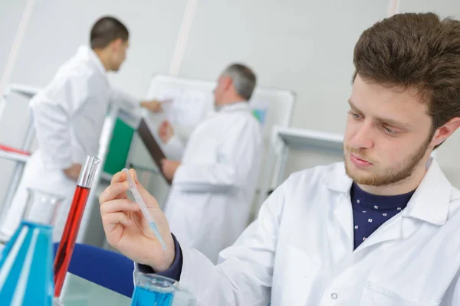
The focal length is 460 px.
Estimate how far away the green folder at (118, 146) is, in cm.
264.6
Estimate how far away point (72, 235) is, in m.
0.476
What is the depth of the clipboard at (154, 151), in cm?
248.4
